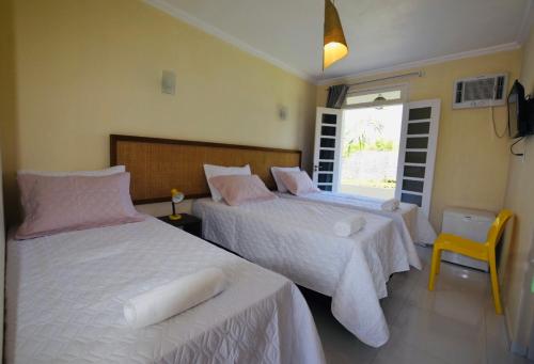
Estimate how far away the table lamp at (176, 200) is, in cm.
233.2
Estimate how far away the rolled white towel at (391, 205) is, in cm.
251.5
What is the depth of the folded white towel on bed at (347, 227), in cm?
166.8
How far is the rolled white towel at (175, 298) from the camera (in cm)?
82.8
